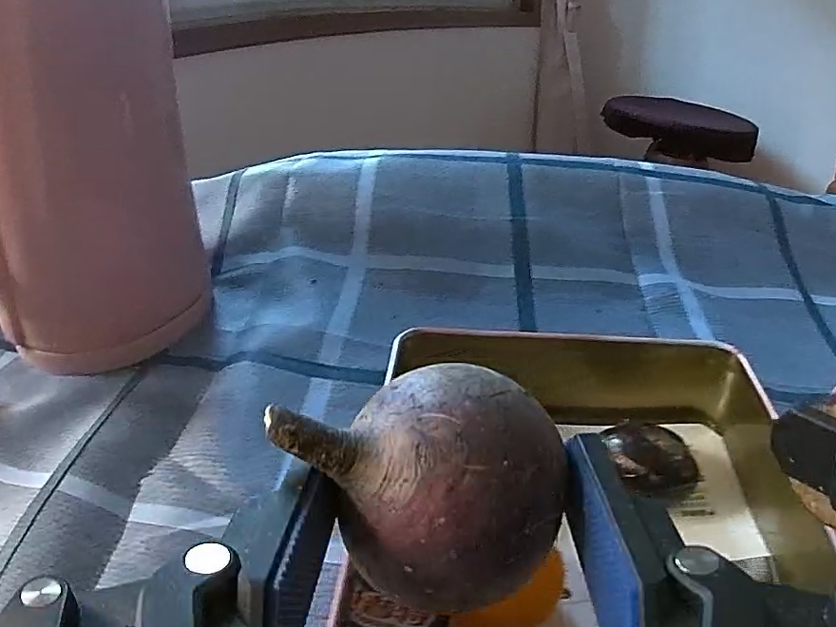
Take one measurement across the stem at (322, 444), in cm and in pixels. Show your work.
Physical span ≈ 1.9 cm
Edge pixels: (265, 411), (357, 464)
Span in pixels = √((357 − 265)² + (464 − 411)²) = 106 px
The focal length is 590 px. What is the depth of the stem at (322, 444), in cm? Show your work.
Depth = focal length × physical span ÷ span in pixels = 590 × 1.9 ÷ 106 = 10.6 cm
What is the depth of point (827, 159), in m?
2.106
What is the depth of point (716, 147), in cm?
193.1
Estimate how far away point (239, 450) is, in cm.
23.5
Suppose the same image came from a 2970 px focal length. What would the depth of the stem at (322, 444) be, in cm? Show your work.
Depth = focal length × physical span ÷ span in pixels = 2970 × 1.9 ÷ 106 = 53.2 cm
